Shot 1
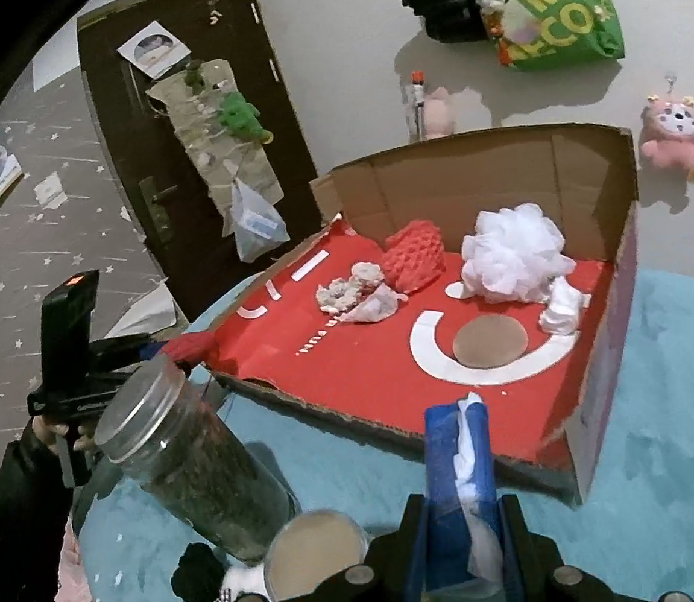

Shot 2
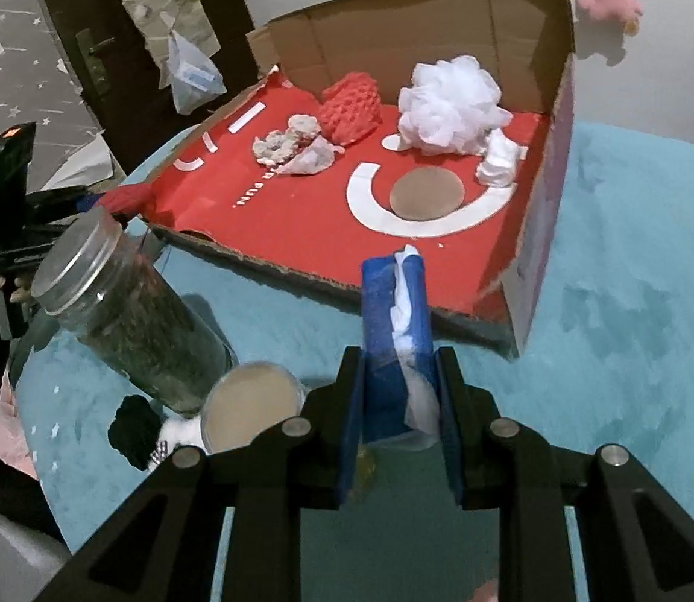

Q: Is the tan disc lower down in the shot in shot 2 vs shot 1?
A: no
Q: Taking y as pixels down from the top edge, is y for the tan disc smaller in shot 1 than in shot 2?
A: no
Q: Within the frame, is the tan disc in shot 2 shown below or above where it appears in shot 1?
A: above
